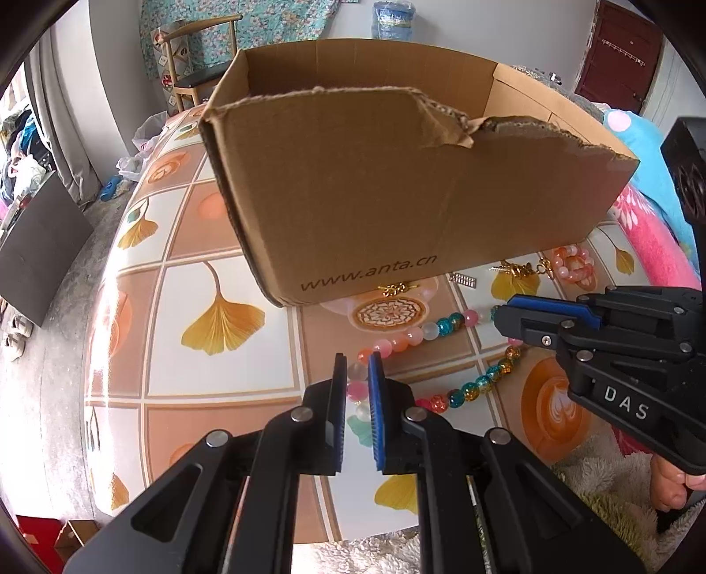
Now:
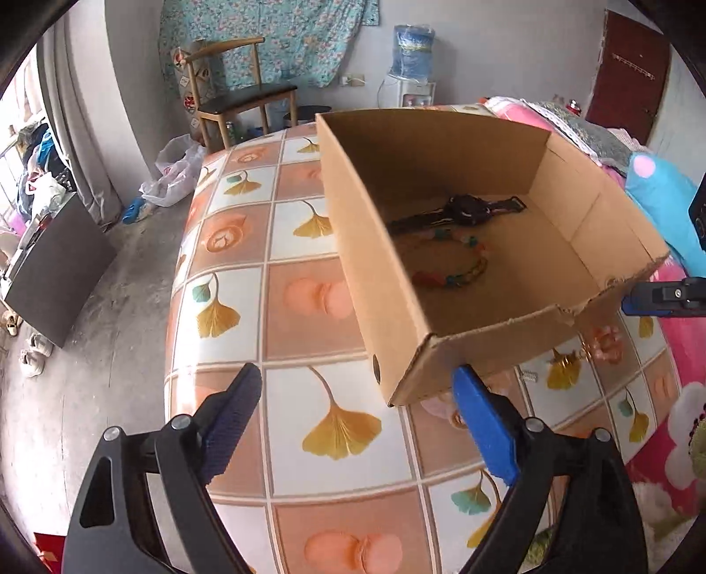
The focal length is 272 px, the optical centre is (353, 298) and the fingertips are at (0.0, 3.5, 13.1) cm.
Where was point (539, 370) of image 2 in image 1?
[479, 275]
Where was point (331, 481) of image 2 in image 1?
[205, 381]
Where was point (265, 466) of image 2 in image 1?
[145, 364]
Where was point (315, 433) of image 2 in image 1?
[195, 326]
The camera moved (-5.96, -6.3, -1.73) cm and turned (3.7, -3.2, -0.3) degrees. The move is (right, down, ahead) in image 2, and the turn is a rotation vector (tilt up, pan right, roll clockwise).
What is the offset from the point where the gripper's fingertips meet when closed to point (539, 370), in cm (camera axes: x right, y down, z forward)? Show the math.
In image 1: (479, 275)
Lens distortion: too large to triangulate
Depth ~ 18.1 cm
Right of the camera ~ 15.3 cm
Down from the camera ~ 5.9 cm
From the fingertips = (right, down, depth) - fingertips = (15.3, 5.9, 18.1) - (0.0, 3.5, 13.1) = (15.3, 2.4, 5.0) cm
Is that point where the fingertips would close? no
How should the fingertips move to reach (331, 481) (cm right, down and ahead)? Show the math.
In image 1: (205, 381)
Lens distortion: too large to triangulate
Depth ~ 14.3 cm
Right of the camera ~ -1.4 cm
Down from the camera ~ 11.5 cm
From the fingertips = (right, down, depth) - fingertips = (-1.4, 11.5, 14.3) - (0.0, 3.5, 13.1) = (-1.4, 8.0, 1.2) cm
Is that point where the fingertips would close? no
